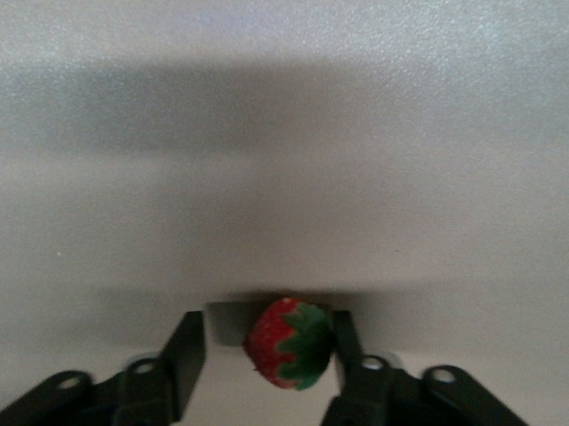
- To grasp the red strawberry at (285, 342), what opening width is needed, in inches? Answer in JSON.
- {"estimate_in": 1.2}
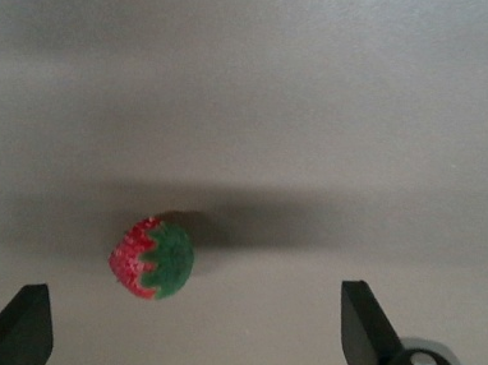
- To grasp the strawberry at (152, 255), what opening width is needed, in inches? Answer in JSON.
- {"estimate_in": 1.3}
